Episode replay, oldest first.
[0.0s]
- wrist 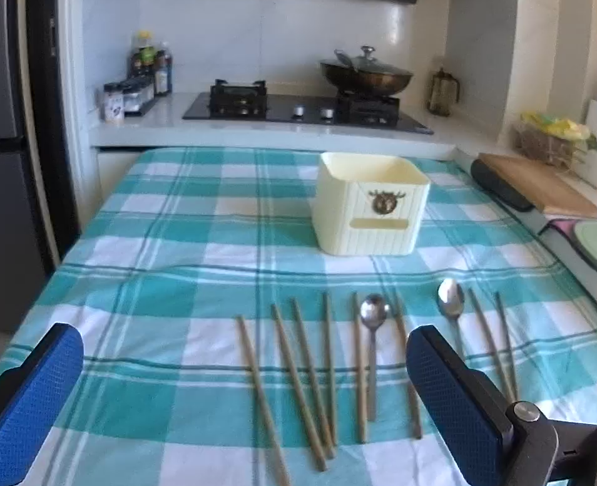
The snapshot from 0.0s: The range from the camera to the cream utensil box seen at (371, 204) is 21.8 in.
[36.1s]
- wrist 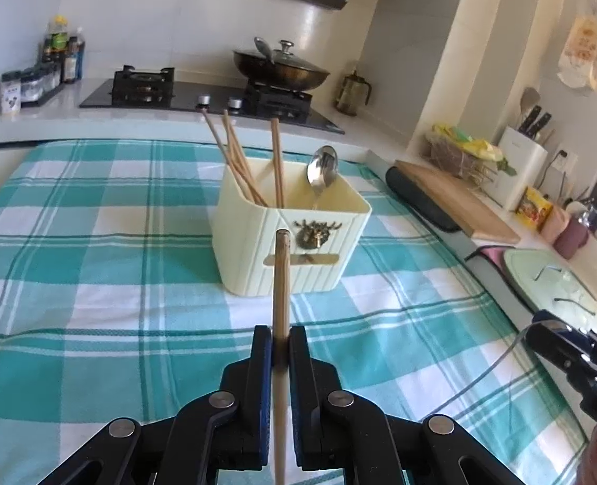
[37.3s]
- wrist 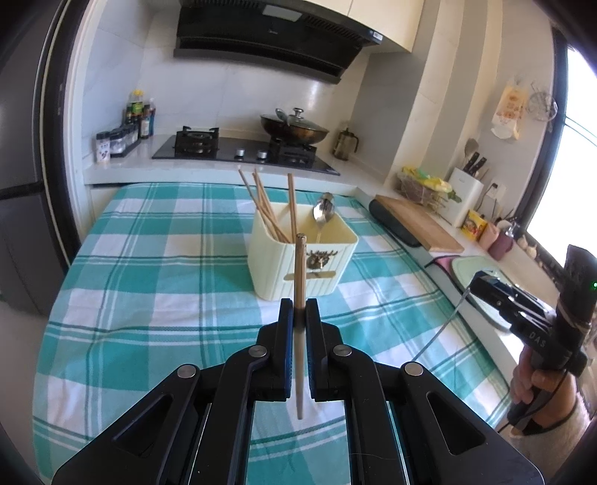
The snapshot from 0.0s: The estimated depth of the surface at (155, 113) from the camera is 41.1 in.
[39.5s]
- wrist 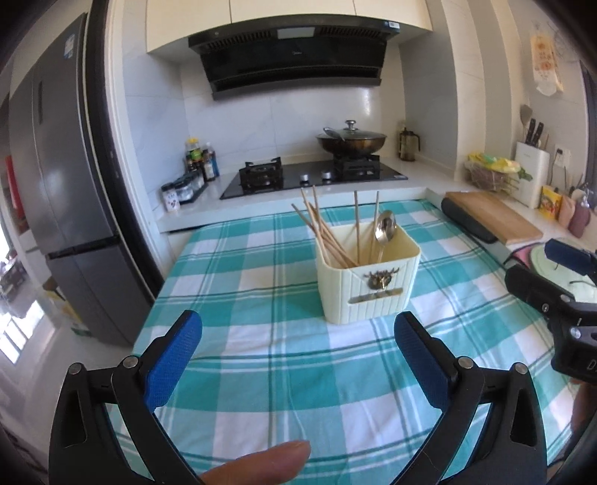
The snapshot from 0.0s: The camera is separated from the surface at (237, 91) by 45.9 in.
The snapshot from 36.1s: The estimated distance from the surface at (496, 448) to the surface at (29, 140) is 39.5 in.
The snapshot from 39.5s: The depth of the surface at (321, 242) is 15.1 in.
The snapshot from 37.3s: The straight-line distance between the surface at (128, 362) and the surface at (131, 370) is 0.5 in.
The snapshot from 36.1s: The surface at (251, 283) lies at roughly 14.3 in from the camera.
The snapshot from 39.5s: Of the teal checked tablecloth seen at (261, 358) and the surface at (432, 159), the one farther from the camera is the surface at (432, 159).
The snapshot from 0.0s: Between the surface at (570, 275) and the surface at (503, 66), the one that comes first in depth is the surface at (570, 275).
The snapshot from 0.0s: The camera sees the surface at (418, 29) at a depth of 53.6 in.
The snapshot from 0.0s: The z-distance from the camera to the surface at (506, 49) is 39.8 in.
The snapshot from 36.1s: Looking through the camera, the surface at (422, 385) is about 13.3 in away.
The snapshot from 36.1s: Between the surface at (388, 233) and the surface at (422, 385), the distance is 13.2 in.
